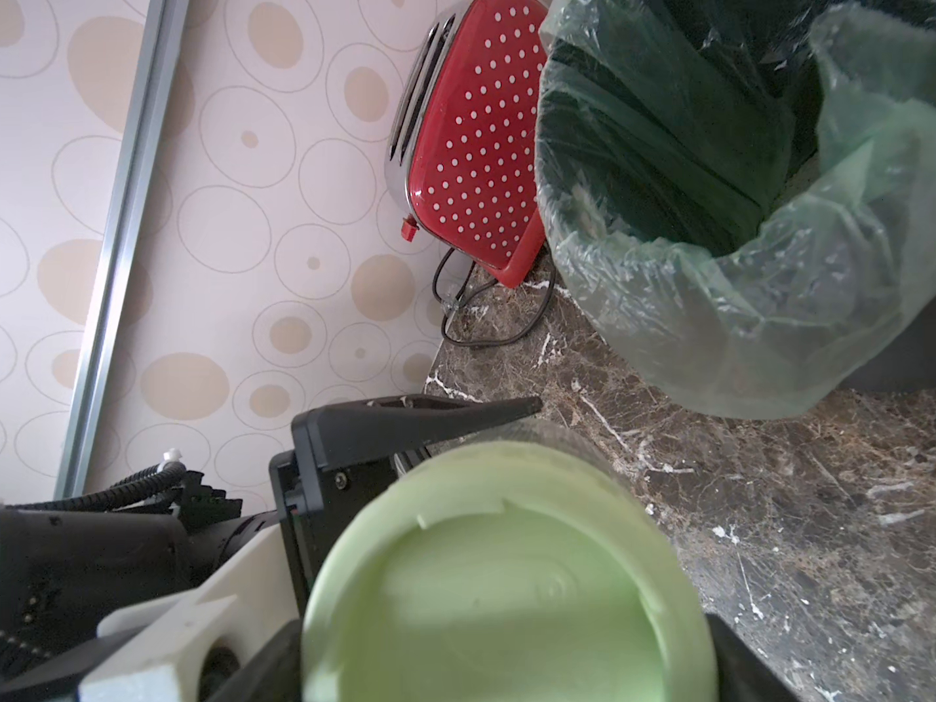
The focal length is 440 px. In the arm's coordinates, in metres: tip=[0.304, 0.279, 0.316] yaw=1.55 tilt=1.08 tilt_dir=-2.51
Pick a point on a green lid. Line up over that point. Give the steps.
Green lid: at (510, 651)
Spot straight below the gripper: (504, 641)
Offset right in the image ≈ 0.015 m
Offset up in the image ≈ 0.001 m
Image right, in the arm's axes = (cos(yaw), sin(yaw)) = (cos(1.55), sin(1.55)) = (0.021, 1.000)
Image up, in the arm's axes = (-sin(yaw), cos(yaw)) = (-1.000, 0.021)
Move = offset right * image right + offset up * image up = 0.015 * (0.021, 1.000) + 0.001 * (-1.000, 0.021) = (-0.001, 0.015) m
New position = tip + move = (0.304, 0.279) + (-0.001, 0.015) = (0.303, 0.294) m
Distance to move = sqrt((-0.001)^2 + 0.015^2) = 0.015 m
Lined up before the move (within 0.02 m)? 0.015 < 0.02, so yes
